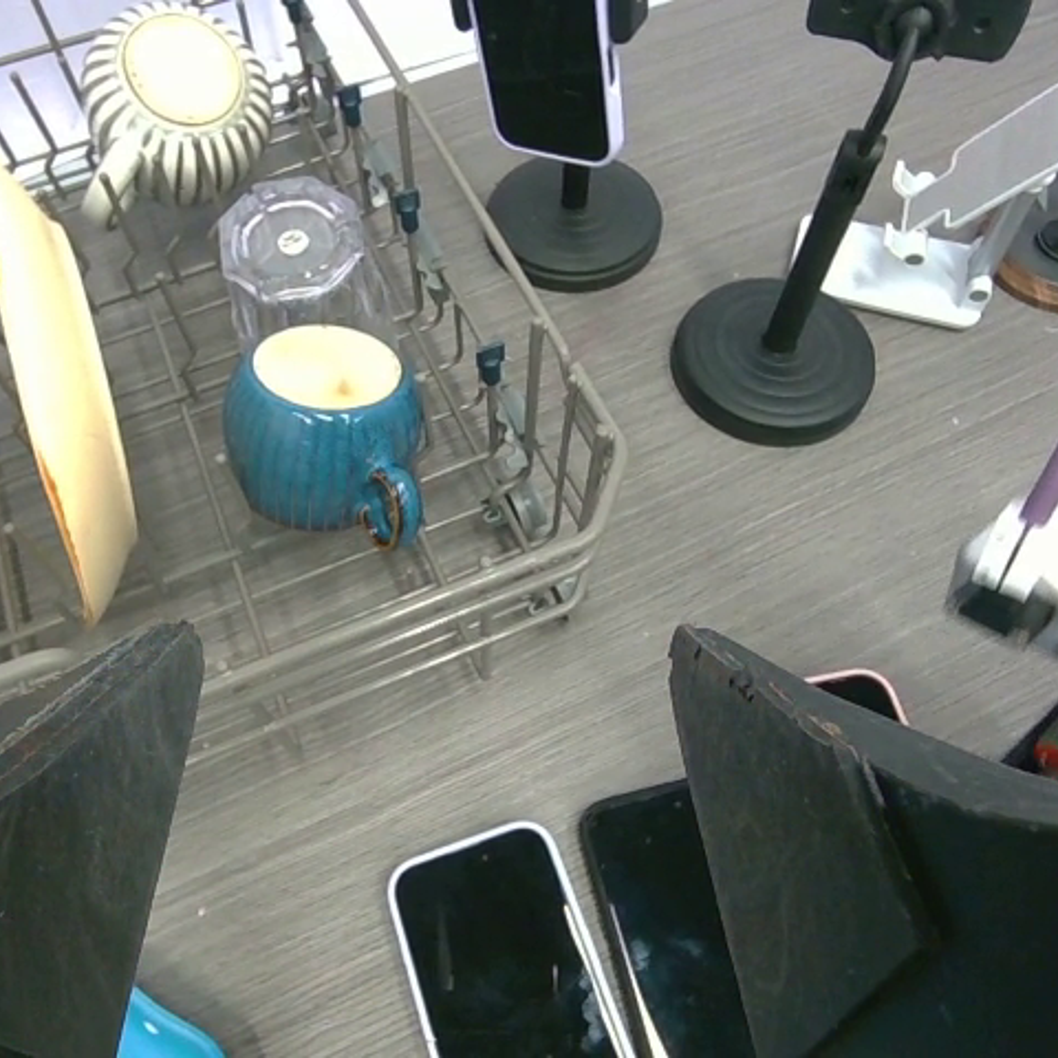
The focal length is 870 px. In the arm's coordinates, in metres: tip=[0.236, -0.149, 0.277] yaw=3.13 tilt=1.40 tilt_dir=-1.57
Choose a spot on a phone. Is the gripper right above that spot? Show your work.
Phone: at (508, 981)
Spot straight below the gripper: (471, 871)
Error right in the image ≈ 0.014 m
Error up in the image ≈ -0.043 m
Image right, in the arm's axes = (cos(yaw), sin(yaw)) = (cos(3.13), sin(3.13)) = (-1.000, 0.012)
Image up, in the arm's axes = (-sin(yaw), cos(yaw)) = (-0.012, -1.000)
Move = error right · image right + error up · image up = 0.014 · (-1.000, 0.012) + (-0.043) · (-0.012, -1.000) = (-0.013, 0.043) m
New position = tip + move = (0.236, -0.149) + (-0.013, 0.043) = (0.223, -0.106) m
Length of the move = √((-0.013)² + 0.043²) = 0.045 m
Lined up (within 0.02 m)? 0.045 ≥ 0.02, so no
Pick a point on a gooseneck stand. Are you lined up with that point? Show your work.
Gooseneck stand: at (787, 384)
Spot straight below the gripper: (471, 871)
Error right in the image ≈ 0.176 m
Error up in the image ≈ 0.244 m
Image right, in the arm's axes = (cos(yaw), sin(yaw)) = (cos(3.13), sin(3.13)) = (-1.000, 0.012)
Image up, in the arm's axes = (-sin(yaw), cos(yaw)) = (-0.012, -1.000)
Move = error right · image right + error up · image up = 0.176 · (-1.000, 0.012) + 0.244 · (-0.012, -1.000) = (-0.179, -0.242) m
New position = tip + move = (0.236, -0.149) + (-0.179, -0.242) = (0.057, -0.391) m
Length of the move = √((-0.179)² + (-0.242)²) = 0.301 m
Lined up (within 0.02 m)? 0.301 ≥ 0.02, so no
